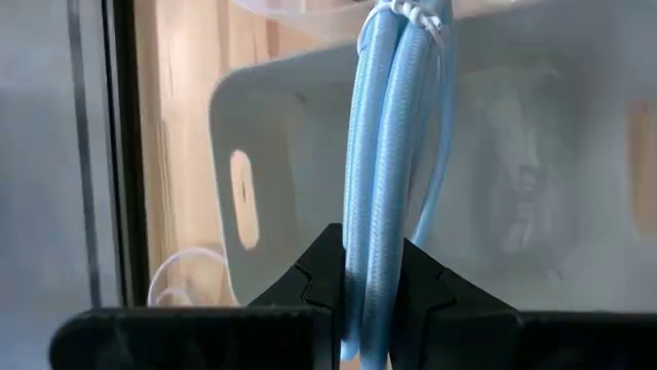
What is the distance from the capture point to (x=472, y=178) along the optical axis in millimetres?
208

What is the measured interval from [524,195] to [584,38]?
0.092 m

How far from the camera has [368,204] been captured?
73 millimetres

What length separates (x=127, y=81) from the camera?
28.8 centimetres

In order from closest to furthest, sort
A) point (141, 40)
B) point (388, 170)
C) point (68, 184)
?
point (388, 170) → point (141, 40) → point (68, 184)

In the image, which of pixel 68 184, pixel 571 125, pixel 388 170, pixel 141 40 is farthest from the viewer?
pixel 68 184

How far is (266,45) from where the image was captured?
0.246 metres

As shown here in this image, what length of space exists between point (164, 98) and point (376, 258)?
10.92 inches

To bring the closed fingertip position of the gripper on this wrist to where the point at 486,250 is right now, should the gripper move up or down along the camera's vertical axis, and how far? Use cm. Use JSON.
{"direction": "down", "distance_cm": 2.1}

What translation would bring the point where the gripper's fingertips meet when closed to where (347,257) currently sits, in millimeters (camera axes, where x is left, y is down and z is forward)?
(6, -3, -34)

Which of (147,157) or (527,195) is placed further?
(147,157)

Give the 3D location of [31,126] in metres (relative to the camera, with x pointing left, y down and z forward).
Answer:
(0.306, -0.062, 0.336)

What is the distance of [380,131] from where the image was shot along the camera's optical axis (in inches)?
2.81

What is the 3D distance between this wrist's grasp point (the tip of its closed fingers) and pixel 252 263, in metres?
0.105

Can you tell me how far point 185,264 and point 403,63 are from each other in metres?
0.284

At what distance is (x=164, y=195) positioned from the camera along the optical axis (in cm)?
29.7

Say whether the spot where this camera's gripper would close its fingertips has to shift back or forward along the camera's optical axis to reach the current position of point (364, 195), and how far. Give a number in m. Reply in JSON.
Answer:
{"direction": "back", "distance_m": 0.037}

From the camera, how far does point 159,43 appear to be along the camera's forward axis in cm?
27.8

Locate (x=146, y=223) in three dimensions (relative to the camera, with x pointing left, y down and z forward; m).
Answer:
(0.172, 0.033, 0.308)

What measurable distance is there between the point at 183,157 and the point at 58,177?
0.155m

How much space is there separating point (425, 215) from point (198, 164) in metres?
0.189

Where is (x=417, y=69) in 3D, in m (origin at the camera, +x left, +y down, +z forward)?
(-0.018, -0.025, 0.071)

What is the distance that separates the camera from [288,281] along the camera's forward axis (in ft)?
0.224

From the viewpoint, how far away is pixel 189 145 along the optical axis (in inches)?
11.05

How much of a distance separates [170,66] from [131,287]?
0.670ft

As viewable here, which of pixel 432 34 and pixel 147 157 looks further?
pixel 147 157

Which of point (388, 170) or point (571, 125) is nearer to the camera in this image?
point (388, 170)
